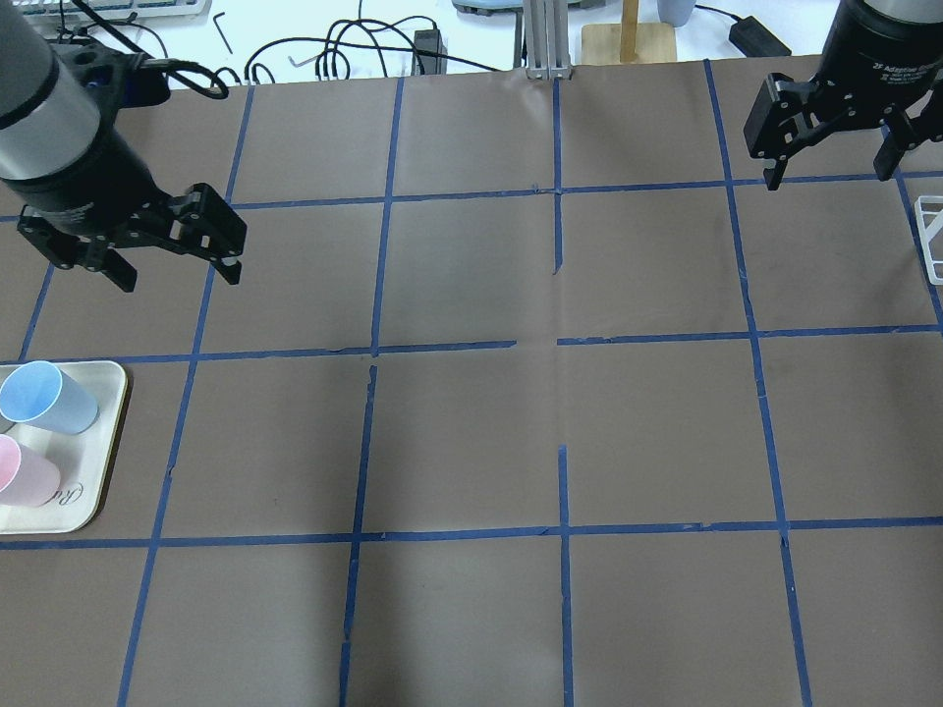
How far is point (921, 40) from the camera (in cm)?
41.4
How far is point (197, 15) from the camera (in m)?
1.298
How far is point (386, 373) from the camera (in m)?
0.876
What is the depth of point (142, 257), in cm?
98.4
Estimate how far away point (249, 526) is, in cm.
80.3
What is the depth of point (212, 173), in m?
1.035
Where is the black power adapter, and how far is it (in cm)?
(748, 35), 116.3 cm
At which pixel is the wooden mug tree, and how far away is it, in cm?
(628, 40), 114.4 cm
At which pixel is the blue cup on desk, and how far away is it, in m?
(674, 13), 1.178 m
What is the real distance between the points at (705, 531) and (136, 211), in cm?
63.0
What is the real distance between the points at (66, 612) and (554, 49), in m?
0.956
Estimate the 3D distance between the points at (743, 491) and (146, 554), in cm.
69.9
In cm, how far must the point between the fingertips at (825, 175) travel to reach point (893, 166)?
5.0
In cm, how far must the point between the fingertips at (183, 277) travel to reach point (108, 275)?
5.4
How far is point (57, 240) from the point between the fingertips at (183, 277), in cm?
9.2
